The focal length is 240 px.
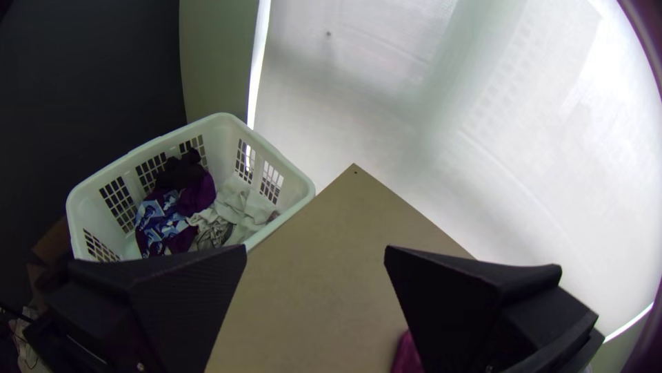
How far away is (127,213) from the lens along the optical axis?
1.767 ft

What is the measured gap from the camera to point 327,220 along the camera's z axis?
0.492 m

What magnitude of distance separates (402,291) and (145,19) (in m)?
1.156

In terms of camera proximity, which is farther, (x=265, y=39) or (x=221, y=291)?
(x=265, y=39)

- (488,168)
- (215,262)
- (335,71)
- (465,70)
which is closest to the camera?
(215,262)

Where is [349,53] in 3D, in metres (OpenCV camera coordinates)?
(0.082, -0.325, 0.493)

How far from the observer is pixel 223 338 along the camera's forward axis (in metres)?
0.304

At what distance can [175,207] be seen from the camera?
56.5cm

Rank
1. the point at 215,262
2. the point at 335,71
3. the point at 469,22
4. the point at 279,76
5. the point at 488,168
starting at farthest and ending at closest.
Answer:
the point at 279,76 > the point at 335,71 > the point at 488,168 > the point at 469,22 > the point at 215,262

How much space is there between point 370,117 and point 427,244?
1.118ft

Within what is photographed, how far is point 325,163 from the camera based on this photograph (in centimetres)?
75.1

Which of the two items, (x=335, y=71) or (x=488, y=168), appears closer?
(x=488, y=168)

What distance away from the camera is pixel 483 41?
0.985 ft

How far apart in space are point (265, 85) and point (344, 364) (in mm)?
776

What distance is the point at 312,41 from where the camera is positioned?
0.523 metres

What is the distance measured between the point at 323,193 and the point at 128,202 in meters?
0.551

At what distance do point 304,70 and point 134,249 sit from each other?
723 millimetres

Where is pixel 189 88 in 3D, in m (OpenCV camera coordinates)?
(-0.626, -0.515, 0.993)

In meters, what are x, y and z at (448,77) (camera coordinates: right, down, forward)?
(0.276, -0.234, 0.392)

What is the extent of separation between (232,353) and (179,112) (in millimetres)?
1232

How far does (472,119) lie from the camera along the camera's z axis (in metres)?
0.410

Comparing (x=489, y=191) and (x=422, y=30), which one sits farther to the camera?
(x=489, y=191)

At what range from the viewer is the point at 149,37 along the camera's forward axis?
67.4 centimetres
